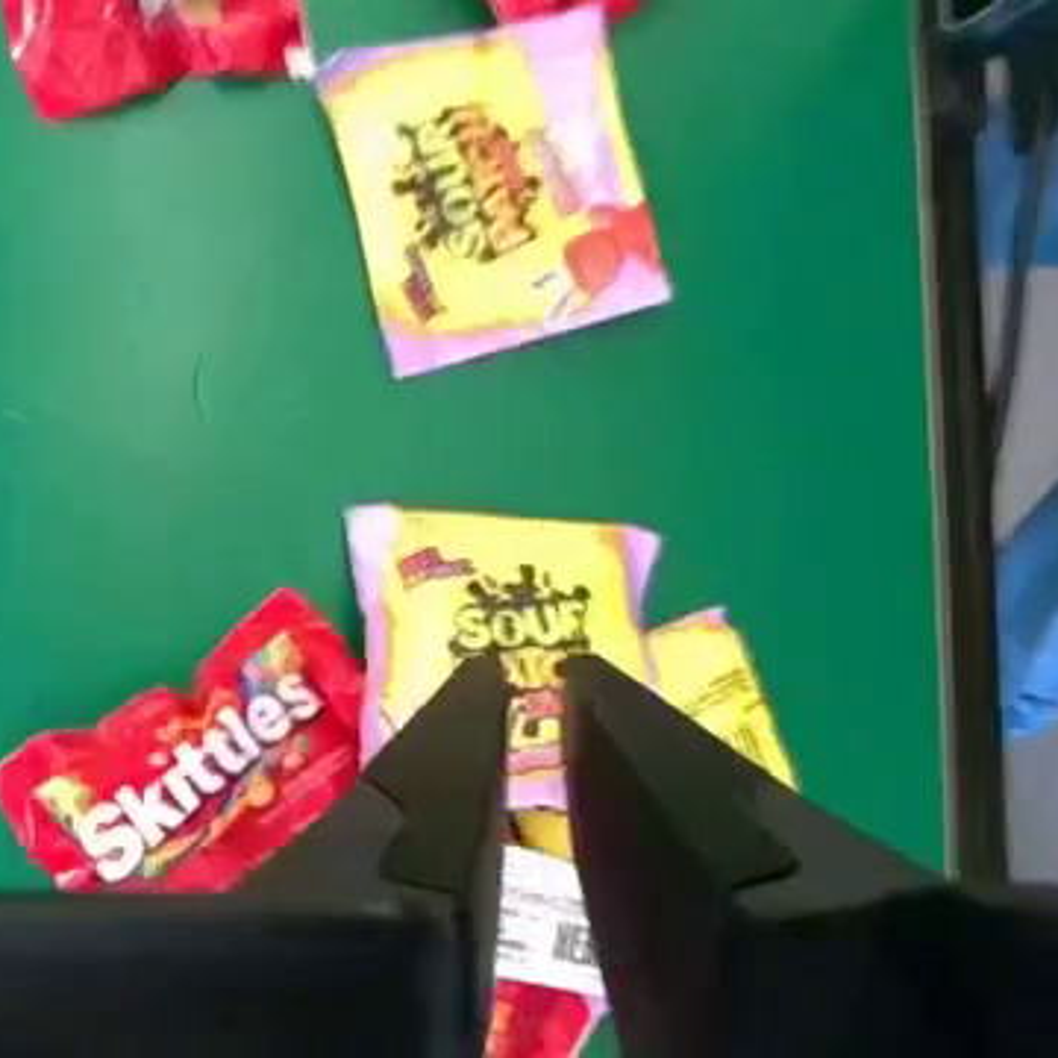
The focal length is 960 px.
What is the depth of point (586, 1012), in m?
0.227
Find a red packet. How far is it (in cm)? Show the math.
Pixel: (151, 803)
Edges: (41, 866), (361, 674)
Span in pixels = √((361 - 41)² + (866 - 674)²) = 373 px
Real span ≈ 7.7 cm
Distance from the camera = focal length × real span / span in pixels = 960 × 7.7 / 373 = 19.8 cm
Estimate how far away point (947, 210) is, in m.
0.310
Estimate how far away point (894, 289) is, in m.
0.300
